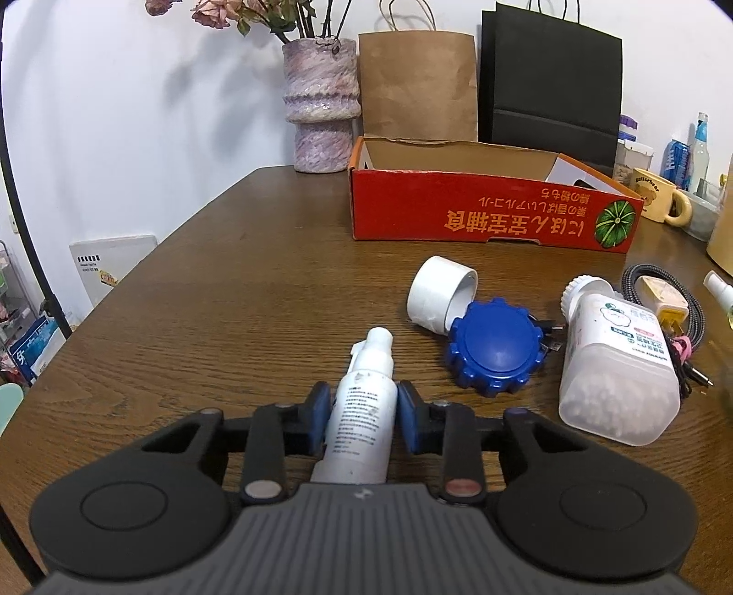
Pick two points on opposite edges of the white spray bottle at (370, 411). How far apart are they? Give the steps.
True size ≈ 2.5 cm
Edge pixels: (334, 401), (394, 418)
Size in pixels = √((394 - 334)² + (418 - 401)²) = 62 px
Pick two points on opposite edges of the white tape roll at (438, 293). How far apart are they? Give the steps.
True size ≈ 4.3 cm
Edge pixels: (425, 328), (456, 262)
Size in pixels = √((456 - 425)² + (328 - 262)²) = 73 px
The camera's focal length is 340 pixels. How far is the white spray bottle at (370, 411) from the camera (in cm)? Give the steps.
Depth = focal length · true size / size in pixels = 340 · 2.5 / 62 = 13.7 cm
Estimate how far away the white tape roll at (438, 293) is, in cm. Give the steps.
Depth = focal length · true size / size in pixels = 340 · 4.3 / 73 = 20.0 cm
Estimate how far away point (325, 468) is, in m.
0.11
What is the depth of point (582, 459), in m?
0.06
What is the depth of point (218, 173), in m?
0.68
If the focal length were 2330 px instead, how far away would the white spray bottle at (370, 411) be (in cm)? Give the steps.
Depth = focal length · true size / size in pixels = 2330 · 2.5 / 62 = 94.0 cm
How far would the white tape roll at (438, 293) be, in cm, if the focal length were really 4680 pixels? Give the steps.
Depth = focal length · true size / size in pixels = 4680 · 4.3 / 73 = 275.7 cm
